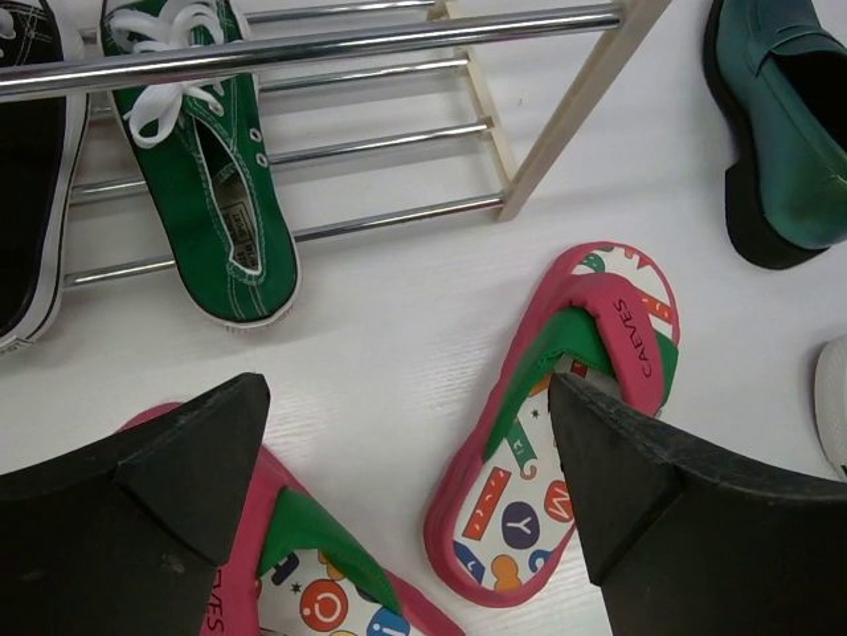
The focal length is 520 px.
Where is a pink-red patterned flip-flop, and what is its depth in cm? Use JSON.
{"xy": [601, 321], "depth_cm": 28.6}
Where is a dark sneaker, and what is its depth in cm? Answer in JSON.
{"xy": [43, 129], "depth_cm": 29.2}
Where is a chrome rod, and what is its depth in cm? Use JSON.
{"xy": [103, 274], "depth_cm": 31.3}
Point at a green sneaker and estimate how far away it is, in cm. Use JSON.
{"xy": [192, 131], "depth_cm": 26.6}
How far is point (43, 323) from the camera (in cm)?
28.3
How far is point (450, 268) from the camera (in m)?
0.378
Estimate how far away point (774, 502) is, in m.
0.054
